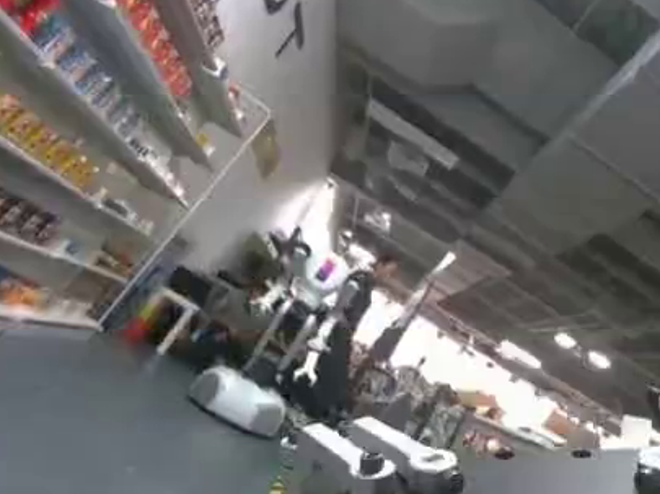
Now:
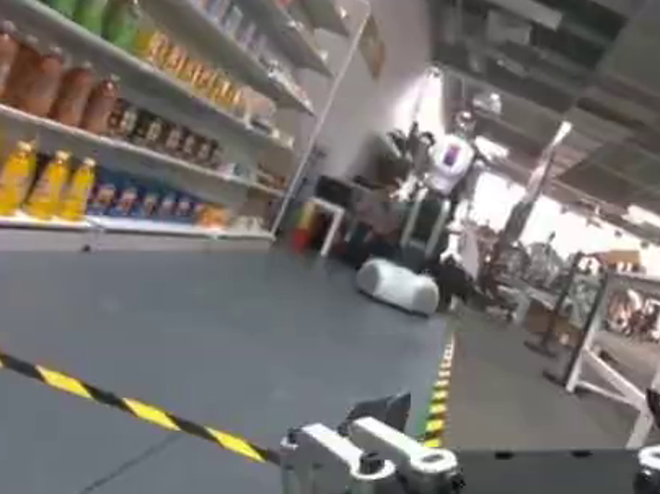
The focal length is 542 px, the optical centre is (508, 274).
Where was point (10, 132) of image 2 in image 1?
out of view
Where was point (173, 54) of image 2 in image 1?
[21, 119]
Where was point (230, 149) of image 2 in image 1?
[69, 225]
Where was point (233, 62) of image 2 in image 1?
[97, 138]
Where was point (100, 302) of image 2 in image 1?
out of view
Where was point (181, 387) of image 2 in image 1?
out of view
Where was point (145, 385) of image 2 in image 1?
out of view
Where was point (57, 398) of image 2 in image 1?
out of view
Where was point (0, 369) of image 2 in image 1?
out of view
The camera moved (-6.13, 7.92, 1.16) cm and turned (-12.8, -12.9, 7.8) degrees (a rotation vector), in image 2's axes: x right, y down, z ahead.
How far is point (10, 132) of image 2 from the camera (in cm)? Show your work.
Same point in image 1: out of view, so can't triangulate
Depth ≈ 174.3 cm
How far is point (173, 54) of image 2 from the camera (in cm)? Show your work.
Same point in image 1: (21, 119)
Lens distortion: too large to triangulate
Depth ≈ 230.1 cm
